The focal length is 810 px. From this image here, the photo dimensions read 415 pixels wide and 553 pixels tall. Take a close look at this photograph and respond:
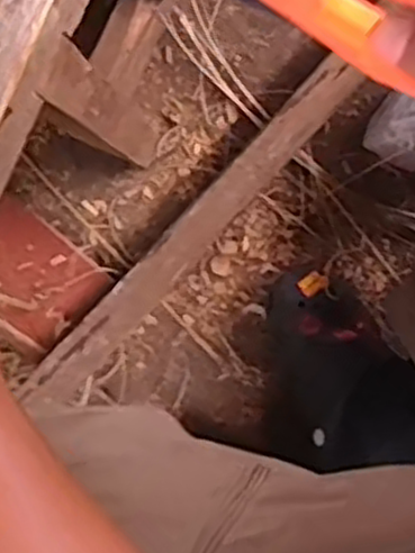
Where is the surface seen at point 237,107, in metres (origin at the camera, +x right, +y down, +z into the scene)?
(0.032, -0.179, 0.846)

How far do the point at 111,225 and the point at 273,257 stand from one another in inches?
6.76

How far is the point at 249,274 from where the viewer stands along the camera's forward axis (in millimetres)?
856

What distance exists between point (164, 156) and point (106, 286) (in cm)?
14.4

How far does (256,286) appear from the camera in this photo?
853 millimetres

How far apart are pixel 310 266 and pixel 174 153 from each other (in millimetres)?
186

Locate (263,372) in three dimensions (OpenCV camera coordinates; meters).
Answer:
(0.058, 0.093, 0.843)

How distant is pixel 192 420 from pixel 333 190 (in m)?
0.27

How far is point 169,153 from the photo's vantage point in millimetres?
848

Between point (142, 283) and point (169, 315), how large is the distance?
0.07 metres

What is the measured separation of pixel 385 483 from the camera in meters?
0.52

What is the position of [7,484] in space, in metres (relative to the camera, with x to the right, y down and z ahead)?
(-0.072, 0.074, 0.322)

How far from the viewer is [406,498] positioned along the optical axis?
1.656 feet

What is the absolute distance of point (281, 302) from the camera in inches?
31.42

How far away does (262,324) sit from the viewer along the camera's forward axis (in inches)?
33.28

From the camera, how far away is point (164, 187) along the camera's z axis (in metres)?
0.85

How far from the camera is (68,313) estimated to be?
0.84 metres
